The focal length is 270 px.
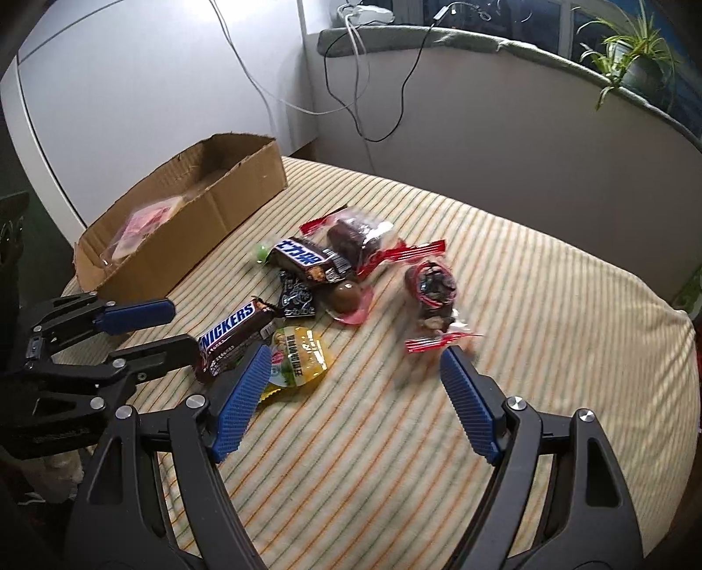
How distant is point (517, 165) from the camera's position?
0.46m

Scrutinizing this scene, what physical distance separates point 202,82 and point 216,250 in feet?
1.25

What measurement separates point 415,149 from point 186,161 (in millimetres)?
491

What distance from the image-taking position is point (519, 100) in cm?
36.3

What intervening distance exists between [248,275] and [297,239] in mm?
55

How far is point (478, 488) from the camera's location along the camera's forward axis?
0.11 m

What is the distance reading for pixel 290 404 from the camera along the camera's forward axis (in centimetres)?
15.7

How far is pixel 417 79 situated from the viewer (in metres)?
0.45

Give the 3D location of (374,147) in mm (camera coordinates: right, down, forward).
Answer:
(54, -335, 634)

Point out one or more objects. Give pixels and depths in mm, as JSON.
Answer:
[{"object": "red-twisted dark candy", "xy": [432, 298], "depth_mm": 167}]

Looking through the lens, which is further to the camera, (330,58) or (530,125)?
(330,58)

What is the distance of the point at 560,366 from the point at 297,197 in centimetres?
30.2

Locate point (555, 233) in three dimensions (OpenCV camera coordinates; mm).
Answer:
(482, -107, 506)

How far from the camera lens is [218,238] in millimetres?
250

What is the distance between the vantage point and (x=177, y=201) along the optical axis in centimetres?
26.7

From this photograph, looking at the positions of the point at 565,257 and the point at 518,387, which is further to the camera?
the point at 565,257

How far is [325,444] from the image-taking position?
0.14 meters
